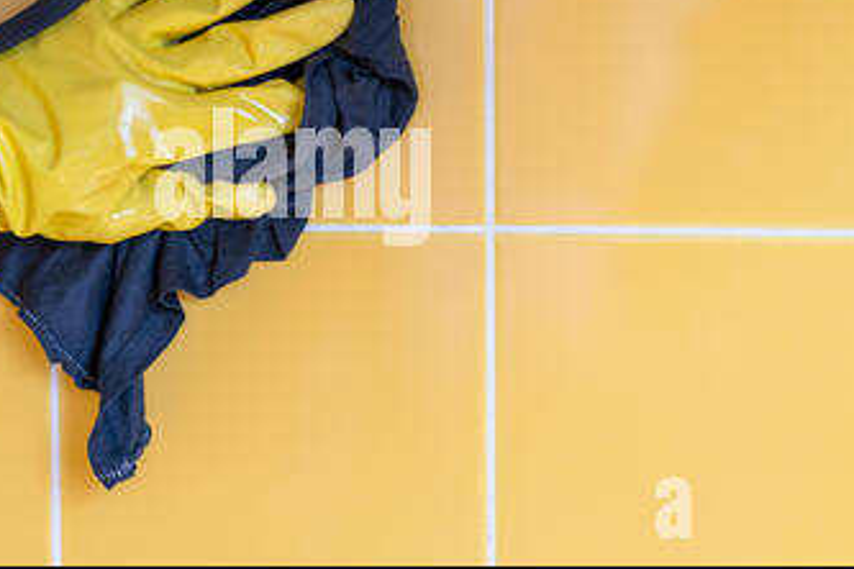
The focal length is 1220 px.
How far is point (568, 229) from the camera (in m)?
0.671
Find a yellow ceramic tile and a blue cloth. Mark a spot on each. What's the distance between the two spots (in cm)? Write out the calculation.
Yellow ceramic tile: pixel (309, 419), depth ≈ 68.5 cm
Blue cloth: pixel (155, 267), depth ≈ 66.2 cm
Gap in the image plane ≈ 12.0 cm
Depth gap = 68.5 − 66.2 = 2.3 cm
Distance = √(gap in the image plane² + depth gap²) = √(12.0² + 2.3²) = 12.2 cm
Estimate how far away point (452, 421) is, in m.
0.681
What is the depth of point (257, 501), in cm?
69.0
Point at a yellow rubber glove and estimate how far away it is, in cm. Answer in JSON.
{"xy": [103, 108], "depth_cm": 62.6}
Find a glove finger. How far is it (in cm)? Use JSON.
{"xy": [229, 119], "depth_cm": 64.5}
